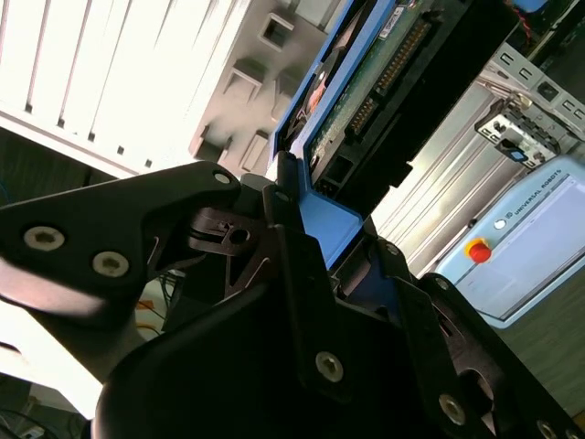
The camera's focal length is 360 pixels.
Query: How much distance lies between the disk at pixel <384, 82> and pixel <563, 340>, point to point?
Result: around 101.5 in
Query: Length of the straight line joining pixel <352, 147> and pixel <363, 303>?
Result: around 2.2 in
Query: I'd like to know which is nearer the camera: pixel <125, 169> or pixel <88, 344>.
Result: pixel <88, 344>
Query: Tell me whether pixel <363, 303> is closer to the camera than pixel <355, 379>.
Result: no
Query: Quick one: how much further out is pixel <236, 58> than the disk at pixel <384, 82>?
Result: around 12.2 in
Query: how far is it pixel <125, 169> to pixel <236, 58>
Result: around 8.8 in
